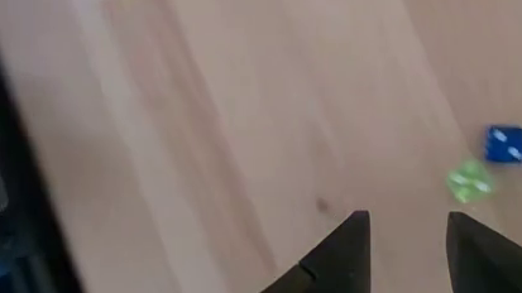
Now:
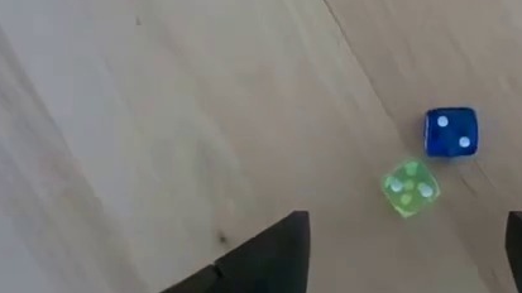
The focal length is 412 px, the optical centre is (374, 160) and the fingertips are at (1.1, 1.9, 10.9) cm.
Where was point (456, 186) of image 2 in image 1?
[507, 185]
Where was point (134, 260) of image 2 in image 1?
[260, 218]
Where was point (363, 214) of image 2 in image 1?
[429, 199]
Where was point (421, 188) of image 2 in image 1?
[478, 184]
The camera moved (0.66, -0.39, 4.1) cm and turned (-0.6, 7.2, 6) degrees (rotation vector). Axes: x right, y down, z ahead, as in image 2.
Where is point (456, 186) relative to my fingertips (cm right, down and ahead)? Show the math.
In image 1: (507, 185)
Lens distortion: small
Corrected for the turn = (507, 185) rotated by (0.6, -7.2, -6) degrees = (453, 169)
Disparity in y = 169 − 186 = -17 px
Pixels from centre = 169 − 160 = 9 px
Depth = (focal length × move down − pixels from centre × move ahead) / disparity = (412 × (-0.39) − 9 × 4.1) / (-17) = (-160.68 − 36.9) / (-17) = -197.58 / (-17) = 11.6 cm
Right of the camera = (x − centre x) × depth / focal length = (456 − 374) × 11.6 / 412 = 2.3 cm
Down from the camera = (y − centre y) × depth / focal length = (186 − 160) × 11.6 / 412 = 0.7 cm
Offset = (right, down, depth) − fingertips = (2.3, 0.7, 11.6) − (1.1, 1.9, 10.9) = (1.2, -1.2, 0.7) cm
Is that point where the fingertips would close? maybe
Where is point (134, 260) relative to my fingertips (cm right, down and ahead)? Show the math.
In image 1: (260, 218)
Lens distortion: small
Corrected for the turn = (260, 218) rotated by (0.6, -7.2, -6) degrees = (209, 231)
Disparity in x = 209 − 134 = 75 px
Pixels from centre = 209 − 374 = -165 px
Depth = (focal length × move right − pixels from centre × move ahead) / disparity = (412 × 0.66 − (-165) × 4.1) / 75 = (271.92 − (-676.5)) / 75 = 948.42 / 75 = 12.6 cm
Right of the camera = (x − centre x) × depth / focal length = (134 − 374) × 12.6 / 412 = -7.3 cm
Down from the camera = (y − centre y) × depth / focal length = (260 − 160) × 12.6 / 412 = 3.1 cm
Offset = (right, down, depth) − fingertips = (-7.3, 3.1, 12.6) − (1.1, 1.9, 10.9) = (-8.4, 1.2, 1.7) cm
Is that point where the fingertips would close? no
